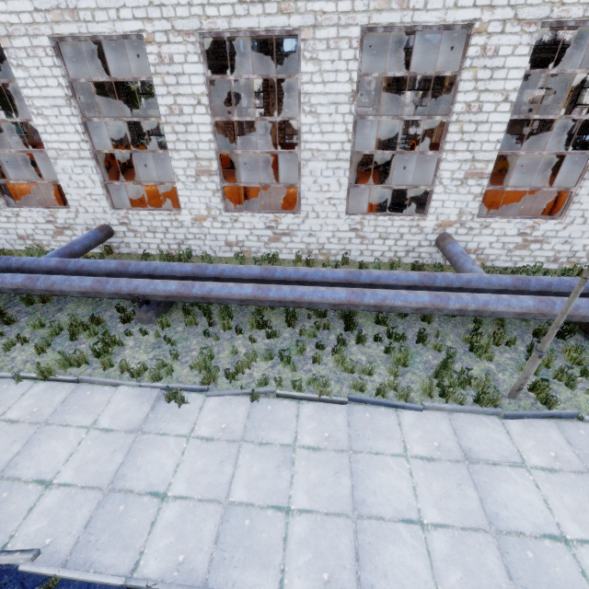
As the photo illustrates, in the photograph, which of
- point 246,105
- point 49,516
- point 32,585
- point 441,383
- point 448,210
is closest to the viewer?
point 32,585

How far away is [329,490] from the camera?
4.79 metres

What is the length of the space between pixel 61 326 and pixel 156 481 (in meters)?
5.70

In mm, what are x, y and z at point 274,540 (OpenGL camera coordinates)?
(-285, -3549, -4246)

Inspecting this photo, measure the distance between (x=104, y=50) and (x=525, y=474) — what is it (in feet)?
113

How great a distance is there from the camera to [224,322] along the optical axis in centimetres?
798

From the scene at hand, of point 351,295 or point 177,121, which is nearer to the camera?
point 351,295

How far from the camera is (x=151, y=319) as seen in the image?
27.2 feet

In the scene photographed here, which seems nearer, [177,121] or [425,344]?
[425,344]

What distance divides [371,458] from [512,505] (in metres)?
2.16

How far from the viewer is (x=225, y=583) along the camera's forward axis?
152 inches

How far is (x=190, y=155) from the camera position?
394 inches

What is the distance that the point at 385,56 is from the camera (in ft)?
72.7

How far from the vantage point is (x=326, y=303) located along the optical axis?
7.39 meters

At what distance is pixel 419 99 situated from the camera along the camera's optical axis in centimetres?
3922

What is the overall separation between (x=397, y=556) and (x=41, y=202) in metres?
19.3

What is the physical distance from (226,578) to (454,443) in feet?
14.0

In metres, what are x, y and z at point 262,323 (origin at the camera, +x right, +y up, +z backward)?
(-0.87, -0.79, -8.06)

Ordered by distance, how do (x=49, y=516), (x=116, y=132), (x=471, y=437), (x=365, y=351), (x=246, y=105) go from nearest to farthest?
(x=49, y=516), (x=471, y=437), (x=365, y=351), (x=246, y=105), (x=116, y=132)

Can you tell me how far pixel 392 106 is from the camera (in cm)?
2380

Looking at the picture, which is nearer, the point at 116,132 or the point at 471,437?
the point at 471,437

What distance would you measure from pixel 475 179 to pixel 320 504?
33.4ft

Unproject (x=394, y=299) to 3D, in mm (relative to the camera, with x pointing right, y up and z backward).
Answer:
(2452, -124, -7230)
